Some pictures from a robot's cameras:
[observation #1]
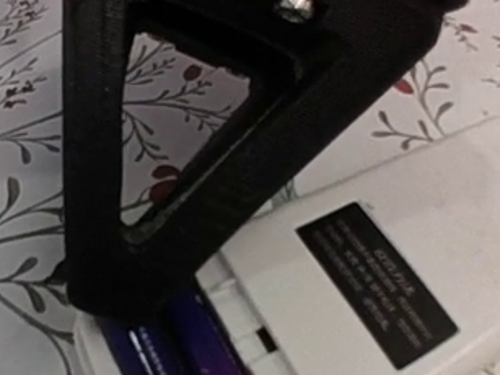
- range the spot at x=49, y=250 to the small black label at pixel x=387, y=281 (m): 0.080
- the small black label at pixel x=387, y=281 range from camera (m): 0.120
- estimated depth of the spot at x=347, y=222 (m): 0.130
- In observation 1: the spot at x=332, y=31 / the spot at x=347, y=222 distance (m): 0.053
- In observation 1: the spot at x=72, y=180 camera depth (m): 0.095
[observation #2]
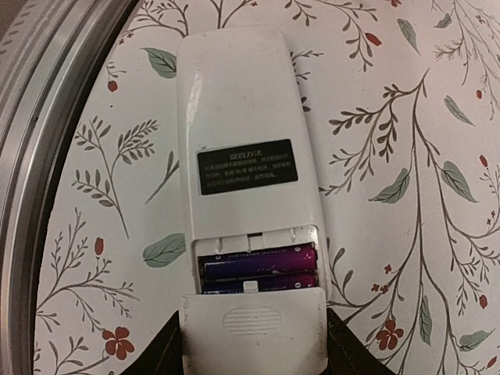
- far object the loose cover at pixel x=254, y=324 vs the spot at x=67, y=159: spot at x=67, y=159
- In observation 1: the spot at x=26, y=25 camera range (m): 0.192
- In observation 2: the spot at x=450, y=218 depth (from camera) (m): 0.113
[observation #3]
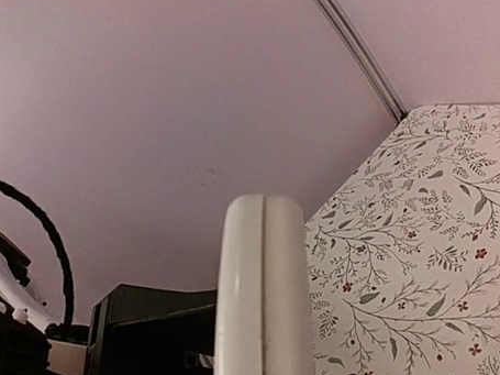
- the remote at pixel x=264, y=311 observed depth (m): 0.062
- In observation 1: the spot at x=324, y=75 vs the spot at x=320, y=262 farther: spot at x=320, y=262
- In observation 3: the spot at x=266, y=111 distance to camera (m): 0.772
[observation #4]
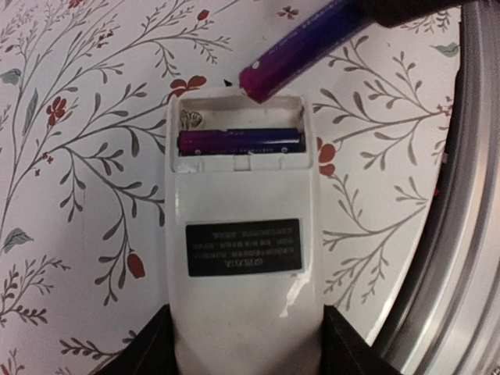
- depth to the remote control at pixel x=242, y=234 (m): 0.084
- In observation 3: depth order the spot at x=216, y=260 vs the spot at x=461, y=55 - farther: spot at x=216, y=260
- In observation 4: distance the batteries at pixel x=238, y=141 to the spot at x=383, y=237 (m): 0.072
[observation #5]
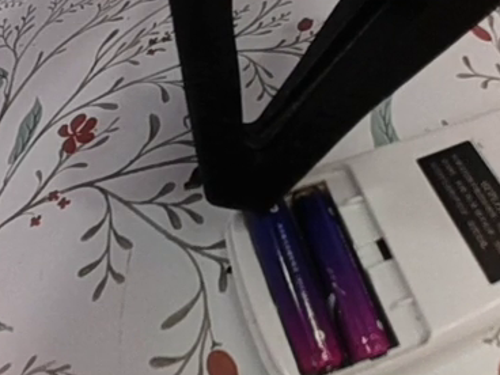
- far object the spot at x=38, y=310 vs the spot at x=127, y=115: spot at x=127, y=115
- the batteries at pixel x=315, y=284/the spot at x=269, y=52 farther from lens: spot at x=269, y=52
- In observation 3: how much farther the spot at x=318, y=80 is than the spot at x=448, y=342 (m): 0.453
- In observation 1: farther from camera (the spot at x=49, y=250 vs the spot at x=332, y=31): spot at x=49, y=250
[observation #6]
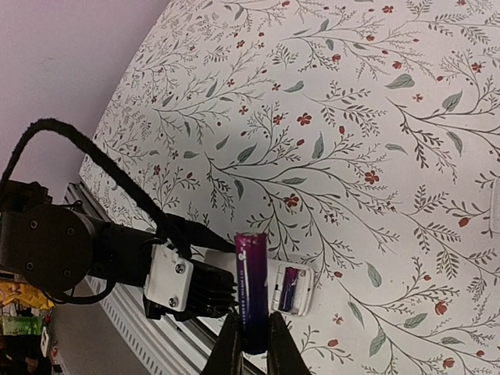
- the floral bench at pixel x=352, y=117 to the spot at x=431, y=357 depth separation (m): 0.101
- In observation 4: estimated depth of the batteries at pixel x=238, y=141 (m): 0.093
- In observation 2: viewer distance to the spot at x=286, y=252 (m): 0.097
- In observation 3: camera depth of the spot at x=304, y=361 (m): 0.056
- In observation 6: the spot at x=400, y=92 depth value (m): 0.244
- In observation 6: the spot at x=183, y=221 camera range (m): 0.235
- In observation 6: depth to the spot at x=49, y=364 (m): 0.551
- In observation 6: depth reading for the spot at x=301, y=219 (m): 0.273
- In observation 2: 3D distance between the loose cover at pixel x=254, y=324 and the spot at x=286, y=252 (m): 0.029
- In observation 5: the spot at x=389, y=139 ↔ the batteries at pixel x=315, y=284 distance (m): 0.059
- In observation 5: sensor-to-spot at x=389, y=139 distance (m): 0.137
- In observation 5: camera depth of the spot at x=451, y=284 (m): 0.094
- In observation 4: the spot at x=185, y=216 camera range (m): 0.085
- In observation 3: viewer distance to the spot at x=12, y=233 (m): 0.626
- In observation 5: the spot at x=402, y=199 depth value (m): 0.106
